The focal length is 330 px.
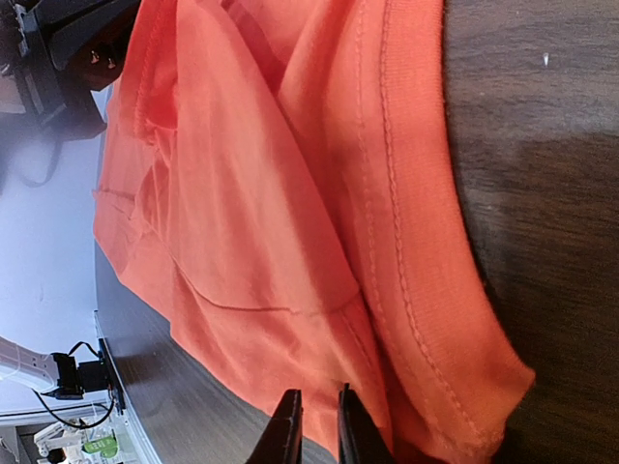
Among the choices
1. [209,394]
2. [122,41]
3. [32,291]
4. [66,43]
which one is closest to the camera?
[66,43]

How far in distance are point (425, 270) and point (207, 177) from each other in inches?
4.18

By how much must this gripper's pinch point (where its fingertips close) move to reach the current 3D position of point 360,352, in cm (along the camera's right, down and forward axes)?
(1.1, -2.0, -0.5)

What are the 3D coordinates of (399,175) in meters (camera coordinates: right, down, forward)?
(0.022, -0.014, 0.082)

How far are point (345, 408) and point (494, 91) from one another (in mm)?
89

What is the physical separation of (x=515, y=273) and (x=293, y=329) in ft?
0.235

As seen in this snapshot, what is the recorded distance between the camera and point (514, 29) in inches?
2.40

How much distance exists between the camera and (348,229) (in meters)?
0.093

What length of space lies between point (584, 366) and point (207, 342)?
0.514ft

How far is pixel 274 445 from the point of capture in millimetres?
62

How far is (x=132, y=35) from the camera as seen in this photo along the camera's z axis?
0.135 metres

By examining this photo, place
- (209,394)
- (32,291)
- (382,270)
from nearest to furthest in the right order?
(382,270)
(209,394)
(32,291)

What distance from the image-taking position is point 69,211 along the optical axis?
1.926ft

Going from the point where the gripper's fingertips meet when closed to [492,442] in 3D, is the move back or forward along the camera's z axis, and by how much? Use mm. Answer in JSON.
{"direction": "back", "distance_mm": 28}

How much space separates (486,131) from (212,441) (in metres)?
0.237

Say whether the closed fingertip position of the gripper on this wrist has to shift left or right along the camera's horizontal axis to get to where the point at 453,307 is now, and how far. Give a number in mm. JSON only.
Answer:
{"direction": "right", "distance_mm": 32}

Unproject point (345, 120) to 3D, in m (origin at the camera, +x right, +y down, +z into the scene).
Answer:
(0.009, -0.031, 0.090)

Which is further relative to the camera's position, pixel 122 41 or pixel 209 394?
pixel 209 394

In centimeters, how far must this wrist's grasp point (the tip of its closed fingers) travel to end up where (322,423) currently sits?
1.9

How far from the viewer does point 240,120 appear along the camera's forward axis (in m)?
0.112

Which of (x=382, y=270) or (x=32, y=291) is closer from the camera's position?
(x=382, y=270)

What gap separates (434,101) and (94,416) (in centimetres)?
104.2

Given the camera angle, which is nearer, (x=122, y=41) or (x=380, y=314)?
(x=380, y=314)

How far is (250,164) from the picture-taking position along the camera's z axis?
0.366 ft

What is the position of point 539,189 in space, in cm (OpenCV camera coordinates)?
(5.0, -0.9, 6.1)

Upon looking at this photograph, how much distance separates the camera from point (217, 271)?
140mm

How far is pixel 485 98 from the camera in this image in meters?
0.069
